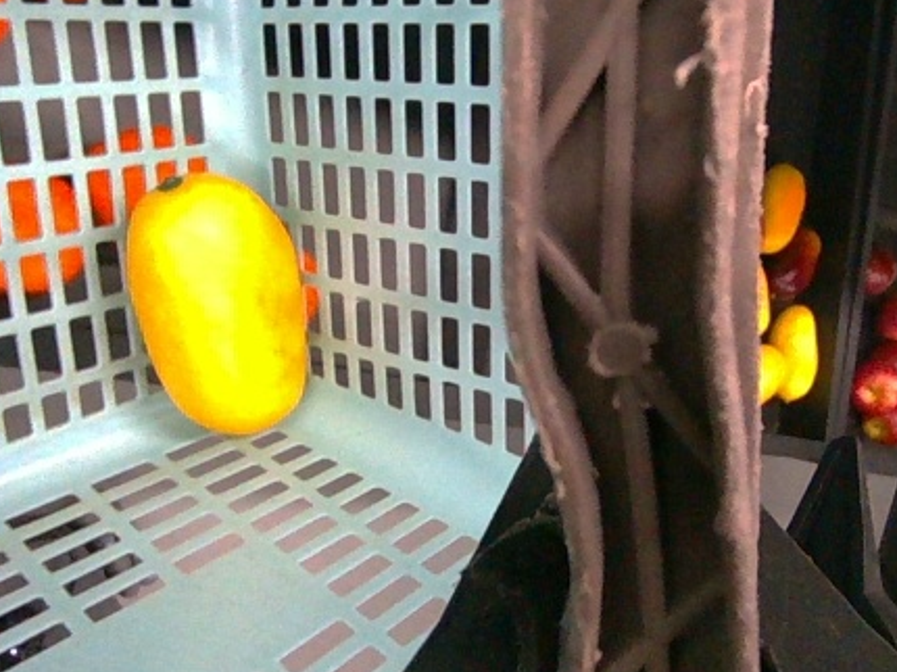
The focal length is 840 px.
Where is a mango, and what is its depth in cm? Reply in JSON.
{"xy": [215, 303], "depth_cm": 29.9}
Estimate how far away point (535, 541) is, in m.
0.08
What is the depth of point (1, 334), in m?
0.29
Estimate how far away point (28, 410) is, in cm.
30.0
